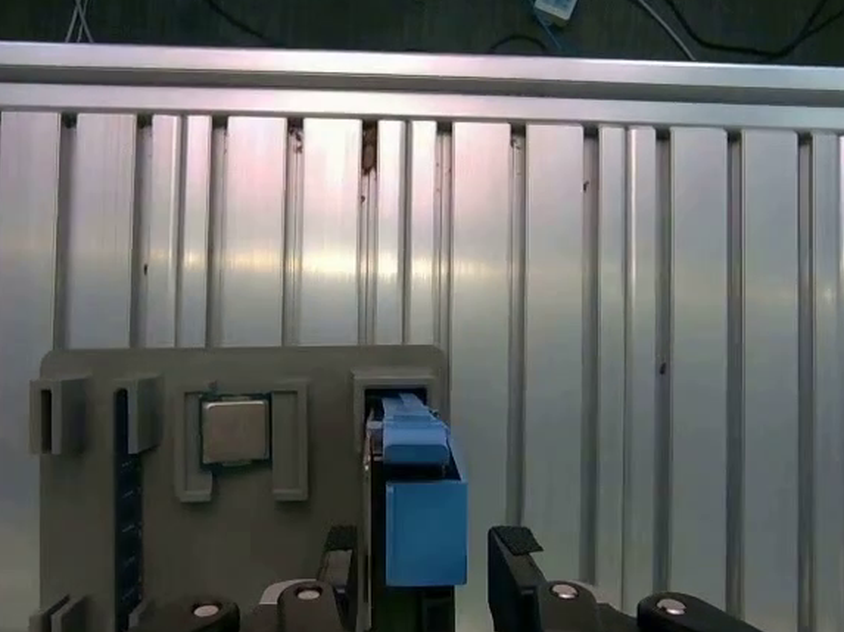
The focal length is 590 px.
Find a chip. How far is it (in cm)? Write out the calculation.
Location: (231, 432)
Opposite edges: (201, 430), (268, 430)
Size in the image = 268 - 201 = 67 px
Actual size: about 3.3 cm
Distance = focal length * actual size / size in the image = 590 * 3.3 / 67 = 29.1 cm
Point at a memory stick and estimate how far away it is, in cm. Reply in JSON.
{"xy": [128, 511], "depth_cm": 28.2}
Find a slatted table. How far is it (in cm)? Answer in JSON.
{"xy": [584, 333], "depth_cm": 31.6}
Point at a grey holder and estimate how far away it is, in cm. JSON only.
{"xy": [258, 556], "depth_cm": 29.5}
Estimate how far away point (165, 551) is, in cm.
29.5
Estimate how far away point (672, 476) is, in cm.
31.2
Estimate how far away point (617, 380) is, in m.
0.313
